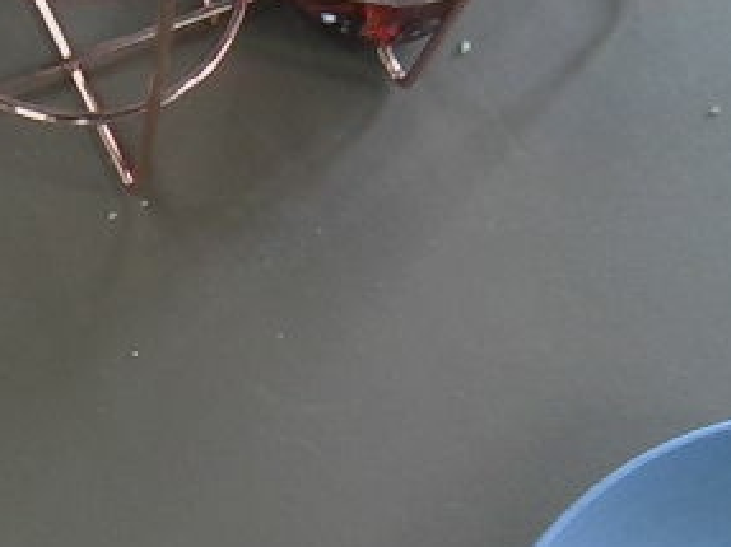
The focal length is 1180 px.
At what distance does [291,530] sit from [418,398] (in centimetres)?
4.8

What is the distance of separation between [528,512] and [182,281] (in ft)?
0.349

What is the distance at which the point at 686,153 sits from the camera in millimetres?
343

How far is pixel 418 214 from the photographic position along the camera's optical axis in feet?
1.046

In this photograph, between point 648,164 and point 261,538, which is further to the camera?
point 648,164

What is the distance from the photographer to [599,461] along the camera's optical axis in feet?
1.027

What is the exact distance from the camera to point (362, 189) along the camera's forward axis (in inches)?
12.48

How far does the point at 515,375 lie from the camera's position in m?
0.313

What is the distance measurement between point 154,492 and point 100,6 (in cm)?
12.7

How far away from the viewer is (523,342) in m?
0.316

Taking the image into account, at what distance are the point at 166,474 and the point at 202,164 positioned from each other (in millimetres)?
81

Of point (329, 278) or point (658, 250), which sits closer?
point (329, 278)

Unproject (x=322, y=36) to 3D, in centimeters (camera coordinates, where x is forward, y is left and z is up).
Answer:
(32.6, 1.2, 6.3)

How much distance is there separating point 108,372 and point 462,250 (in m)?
0.099

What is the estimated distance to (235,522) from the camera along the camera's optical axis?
28.5 cm

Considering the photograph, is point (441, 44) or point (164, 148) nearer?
point (164, 148)

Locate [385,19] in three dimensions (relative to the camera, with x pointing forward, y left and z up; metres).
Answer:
(0.310, -0.005, 0.064)

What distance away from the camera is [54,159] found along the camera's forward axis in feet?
0.981

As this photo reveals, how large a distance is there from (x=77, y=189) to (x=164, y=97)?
0.033 meters

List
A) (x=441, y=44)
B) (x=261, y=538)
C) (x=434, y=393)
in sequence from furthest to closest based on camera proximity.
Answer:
1. (x=441, y=44)
2. (x=434, y=393)
3. (x=261, y=538)

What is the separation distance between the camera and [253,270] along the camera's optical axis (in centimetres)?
30.4

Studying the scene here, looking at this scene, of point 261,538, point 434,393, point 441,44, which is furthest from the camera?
point 441,44

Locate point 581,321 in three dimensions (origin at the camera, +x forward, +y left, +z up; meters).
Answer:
(0.322, -0.057, -0.013)
